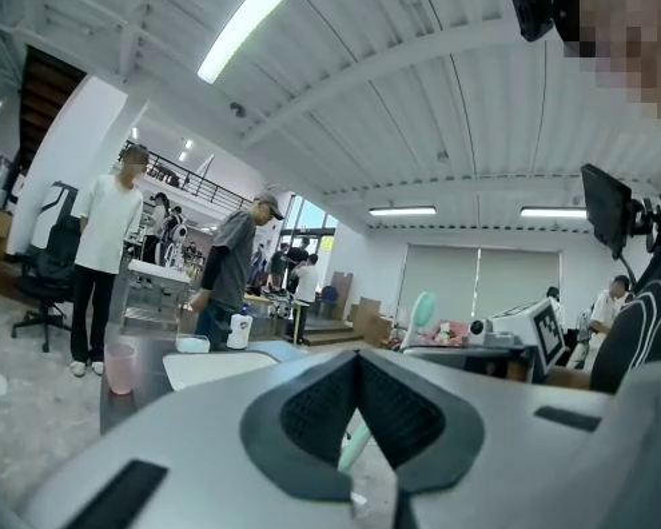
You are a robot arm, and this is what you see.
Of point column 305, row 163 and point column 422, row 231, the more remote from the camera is point column 422, row 231.
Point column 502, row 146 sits 1.43 m from the camera.
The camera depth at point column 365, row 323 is 4.50 m.
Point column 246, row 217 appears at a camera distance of 1.24 m.
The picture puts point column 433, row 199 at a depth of 2.96 m.
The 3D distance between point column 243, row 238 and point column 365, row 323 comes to 3.84 m.
